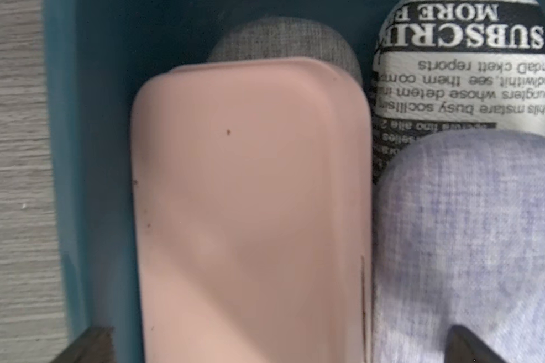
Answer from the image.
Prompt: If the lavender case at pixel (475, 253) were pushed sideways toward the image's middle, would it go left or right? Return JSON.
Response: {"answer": "left"}

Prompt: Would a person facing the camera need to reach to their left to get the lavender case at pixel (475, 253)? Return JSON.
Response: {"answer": "yes"}

